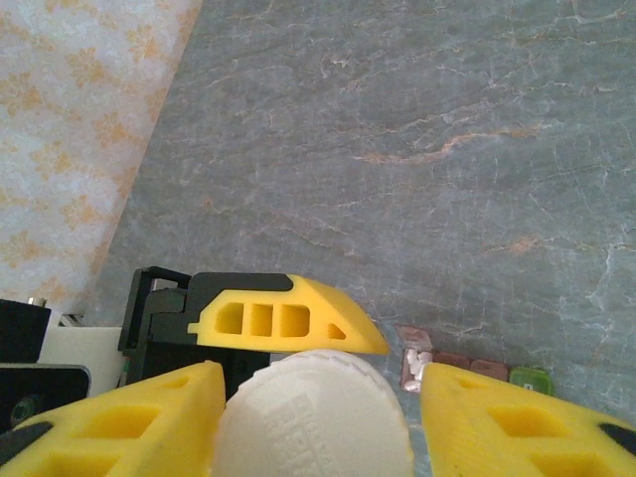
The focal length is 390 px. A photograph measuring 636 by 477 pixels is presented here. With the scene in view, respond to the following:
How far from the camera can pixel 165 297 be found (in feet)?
0.480

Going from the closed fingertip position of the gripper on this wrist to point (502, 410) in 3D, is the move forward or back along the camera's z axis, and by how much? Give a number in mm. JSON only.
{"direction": "back", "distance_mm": 23}

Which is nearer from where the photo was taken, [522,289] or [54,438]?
[54,438]

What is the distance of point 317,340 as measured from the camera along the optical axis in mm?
126

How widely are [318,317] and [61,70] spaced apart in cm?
59.6

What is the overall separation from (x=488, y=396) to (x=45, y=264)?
2.336ft

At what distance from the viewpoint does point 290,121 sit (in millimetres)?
469

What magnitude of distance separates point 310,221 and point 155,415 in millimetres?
368

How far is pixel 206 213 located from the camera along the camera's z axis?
518mm

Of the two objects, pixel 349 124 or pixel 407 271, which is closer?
pixel 407 271

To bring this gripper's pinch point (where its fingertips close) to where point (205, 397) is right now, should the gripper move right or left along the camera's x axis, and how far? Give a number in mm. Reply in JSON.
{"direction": "left", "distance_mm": 24}

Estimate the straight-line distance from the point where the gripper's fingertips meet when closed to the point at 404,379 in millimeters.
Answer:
272

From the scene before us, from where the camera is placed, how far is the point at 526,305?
0.316 metres

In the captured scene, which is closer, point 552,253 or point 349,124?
point 552,253

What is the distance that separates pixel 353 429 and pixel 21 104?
630mm

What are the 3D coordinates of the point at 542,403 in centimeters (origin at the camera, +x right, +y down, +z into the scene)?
(4.0, 3.1, 7.0)

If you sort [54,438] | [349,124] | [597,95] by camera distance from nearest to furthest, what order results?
[54,438] → [597,95] → [349,124]

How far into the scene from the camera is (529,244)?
1.055 feet

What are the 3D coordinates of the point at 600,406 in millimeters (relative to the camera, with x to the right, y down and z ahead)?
(205, 126, 283)

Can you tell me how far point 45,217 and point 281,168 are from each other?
1.292 ft

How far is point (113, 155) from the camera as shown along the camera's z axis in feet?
2.064

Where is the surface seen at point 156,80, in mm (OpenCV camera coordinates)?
(-274, -255, 638)

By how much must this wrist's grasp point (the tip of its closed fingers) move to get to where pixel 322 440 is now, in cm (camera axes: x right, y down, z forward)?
(0.0, 0.6, -1.6)

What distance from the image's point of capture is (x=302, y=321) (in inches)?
5.32

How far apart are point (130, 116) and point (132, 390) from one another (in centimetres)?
65.5

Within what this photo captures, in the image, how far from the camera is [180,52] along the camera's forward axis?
62.9 cm

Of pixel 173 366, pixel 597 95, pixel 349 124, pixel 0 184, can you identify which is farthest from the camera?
pixel 0 184
